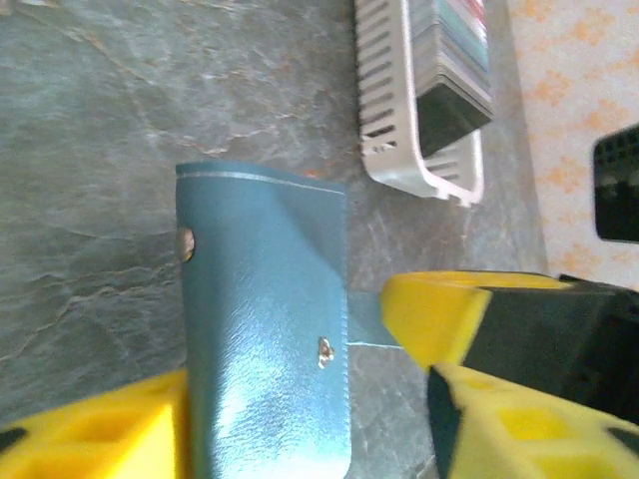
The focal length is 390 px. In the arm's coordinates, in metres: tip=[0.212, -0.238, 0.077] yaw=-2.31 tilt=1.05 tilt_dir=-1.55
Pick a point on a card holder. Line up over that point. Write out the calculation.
Card holder: pixel (265, 269)
Going straight down, the gripper lands at: (319, 385)
Gap right in the image ≈ -0.021 m
Gap up in the image ≈ 0.026 m
Image right, in the arm's axes = (cos(yaw), sin(yaw)) = (cos(-2.31), sin(-2.31)) = (-0.674, -0.739)
Image up, in the arm's axes = (-sin(yaw), cos(yaw)) = (0.739, -0.674)
Move = gap right * image right + gap up * image up = -0.021 * (-0.674, -0.739) + 0.026 * (0.739, -0.674) = (0.033, -0.002) m
Goal = tip + move = (0.212, -0.238) + (0.033, -0.002) = (0.245, -0.240) m
Length of the move = sqrt(0.033^2 + (-0.002)^2) = 0.033 m
Lined up before moving (within 0.02 m)? 0.033 >= 0.02, so no
